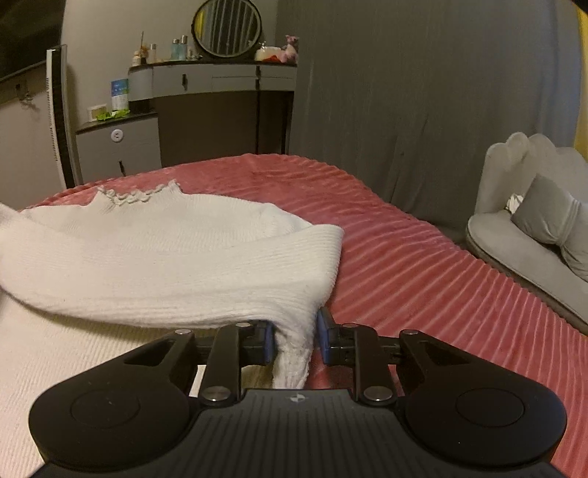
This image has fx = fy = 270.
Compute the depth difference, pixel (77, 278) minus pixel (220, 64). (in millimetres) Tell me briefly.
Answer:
Depth difference is -893 mm.
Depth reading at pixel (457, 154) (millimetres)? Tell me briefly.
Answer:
Approximately 786 mm.
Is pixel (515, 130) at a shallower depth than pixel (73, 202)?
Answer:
nope
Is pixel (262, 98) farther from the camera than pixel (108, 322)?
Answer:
yep
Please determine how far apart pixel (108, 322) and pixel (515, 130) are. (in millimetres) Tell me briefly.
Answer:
Around 1015 mm.
